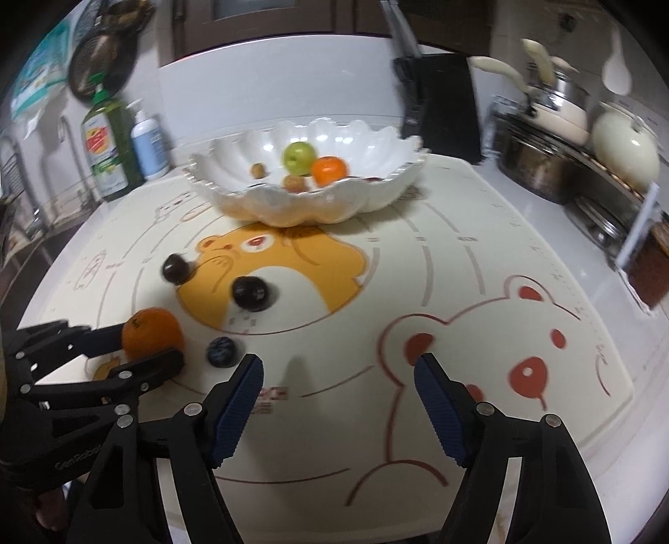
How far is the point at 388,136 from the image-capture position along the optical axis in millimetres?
319

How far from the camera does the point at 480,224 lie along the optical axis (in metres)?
0.27

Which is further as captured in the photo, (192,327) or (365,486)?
(192,327)

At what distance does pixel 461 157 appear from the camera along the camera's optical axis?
420mm

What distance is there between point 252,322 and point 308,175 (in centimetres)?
23.3

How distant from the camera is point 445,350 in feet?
0.53

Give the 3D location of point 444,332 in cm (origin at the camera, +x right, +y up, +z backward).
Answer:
(7.6, -3.1, -17.1)

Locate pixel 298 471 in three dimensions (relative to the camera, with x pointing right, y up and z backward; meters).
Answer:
(-0.021, -0.096, -0.109)

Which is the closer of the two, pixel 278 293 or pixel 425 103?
pixel 278 293

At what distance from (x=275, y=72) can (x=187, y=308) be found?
0.47 meters

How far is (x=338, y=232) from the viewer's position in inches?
9.83

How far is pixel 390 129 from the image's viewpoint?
318 millimetres

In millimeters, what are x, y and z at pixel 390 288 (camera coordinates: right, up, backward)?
(41, -1, -199)

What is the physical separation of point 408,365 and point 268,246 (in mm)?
162

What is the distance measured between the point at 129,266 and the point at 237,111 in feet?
1.27

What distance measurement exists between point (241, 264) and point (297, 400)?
5.22 inches

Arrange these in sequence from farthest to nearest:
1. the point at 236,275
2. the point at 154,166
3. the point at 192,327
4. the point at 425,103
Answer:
1. the point at 154,166
2. the point at 425,103
3. the point at 236,275
4. the point at 192,327

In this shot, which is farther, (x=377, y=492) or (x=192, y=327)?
(x=192, y=327)

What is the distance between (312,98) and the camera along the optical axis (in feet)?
1.37

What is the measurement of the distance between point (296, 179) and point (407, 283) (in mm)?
172

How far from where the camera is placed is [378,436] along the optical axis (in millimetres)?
123

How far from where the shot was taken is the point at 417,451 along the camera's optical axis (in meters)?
0.12

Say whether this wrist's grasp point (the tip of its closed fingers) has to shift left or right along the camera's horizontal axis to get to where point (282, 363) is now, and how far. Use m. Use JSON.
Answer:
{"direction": "left", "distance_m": 0.036}

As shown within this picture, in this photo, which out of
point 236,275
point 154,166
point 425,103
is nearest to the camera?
point 236,275

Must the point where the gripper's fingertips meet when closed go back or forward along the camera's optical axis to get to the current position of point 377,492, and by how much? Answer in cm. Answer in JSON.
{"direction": "back", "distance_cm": 2.9}

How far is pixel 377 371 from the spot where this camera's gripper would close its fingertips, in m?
0.04

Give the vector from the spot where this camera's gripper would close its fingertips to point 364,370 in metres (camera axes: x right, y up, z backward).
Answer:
(0.015, -0.014, -0.023)
